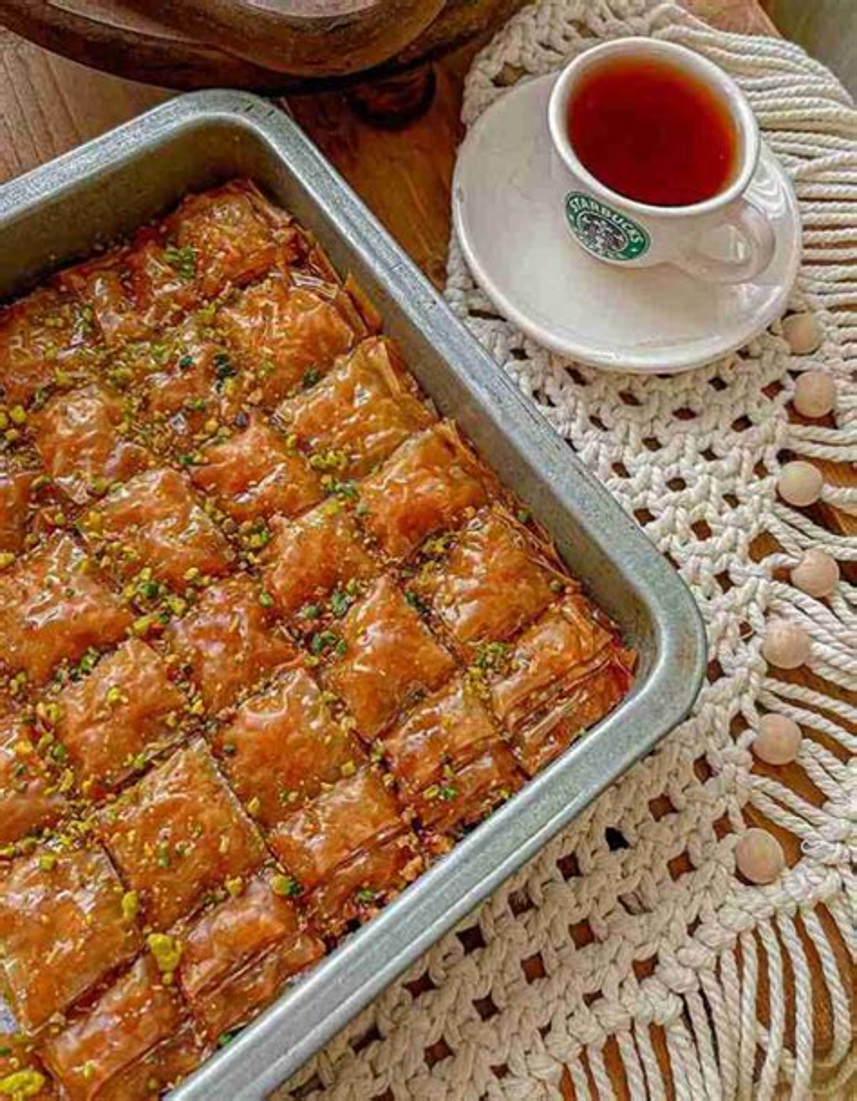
How far apart, point to point, are the cup handle at (x=751, y=241) and the white teacup at (x=664, y=223), in centimeters?

Estimated: 3.5 cm.

If I'm looking through this camera, how far away is the diamond-cut baklava piece at (x=179, y=836), in centimeters?

It's roughly 62.7 cm from the lens.

Estimate the distance from the camera to the cup handle at (x=751, y=241). Give it in centimeters.

It's 69.4 cm away.

Please report the distance between the lens and the white teacup at (x=664, y=223). Give it in centimeters.

Looks like 67.7 cm.

